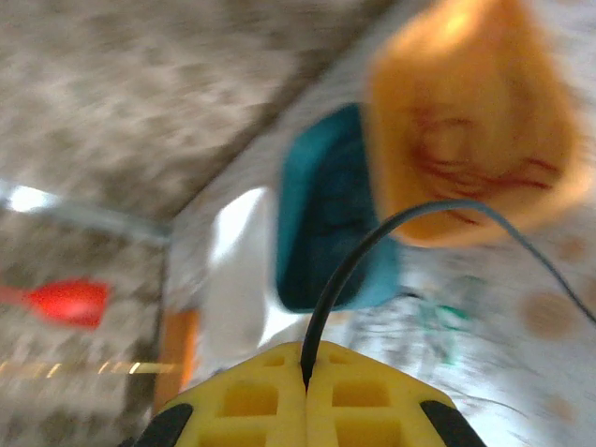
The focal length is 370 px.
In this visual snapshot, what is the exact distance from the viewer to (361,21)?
1.787 feet

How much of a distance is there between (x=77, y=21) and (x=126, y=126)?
0.20 metres

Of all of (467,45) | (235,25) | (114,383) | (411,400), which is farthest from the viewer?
(114,383)

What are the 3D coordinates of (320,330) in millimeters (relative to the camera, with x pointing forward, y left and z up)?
(82, -5, -24)

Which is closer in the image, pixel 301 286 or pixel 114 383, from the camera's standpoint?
pixel 301 286

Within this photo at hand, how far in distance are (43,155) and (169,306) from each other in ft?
1.35

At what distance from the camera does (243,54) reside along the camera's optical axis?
0.58 m

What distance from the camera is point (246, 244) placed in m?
0.64

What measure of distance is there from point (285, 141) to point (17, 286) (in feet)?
2.10

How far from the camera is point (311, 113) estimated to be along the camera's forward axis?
0.60 m

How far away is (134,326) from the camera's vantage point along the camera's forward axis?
0.88 m

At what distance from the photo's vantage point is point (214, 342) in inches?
21.34

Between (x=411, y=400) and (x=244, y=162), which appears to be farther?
(x=244, y=162)

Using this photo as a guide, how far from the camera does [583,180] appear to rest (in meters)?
0.26

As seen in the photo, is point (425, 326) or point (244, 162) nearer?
point (425, 326)

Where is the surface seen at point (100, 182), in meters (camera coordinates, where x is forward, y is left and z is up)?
(0.831, 0.450, 0.094)

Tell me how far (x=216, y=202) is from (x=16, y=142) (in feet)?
1.30

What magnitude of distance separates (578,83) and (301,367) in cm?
36.5

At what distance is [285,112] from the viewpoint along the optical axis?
0.67 meters

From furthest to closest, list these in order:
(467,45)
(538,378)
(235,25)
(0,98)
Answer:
(0,98)
(235,25)
(467,45)
(538,378)

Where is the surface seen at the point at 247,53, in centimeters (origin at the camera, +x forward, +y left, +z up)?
(57.9, 8.0, 26.9)

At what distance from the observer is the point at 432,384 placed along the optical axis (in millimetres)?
337

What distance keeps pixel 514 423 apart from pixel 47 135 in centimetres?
83.4
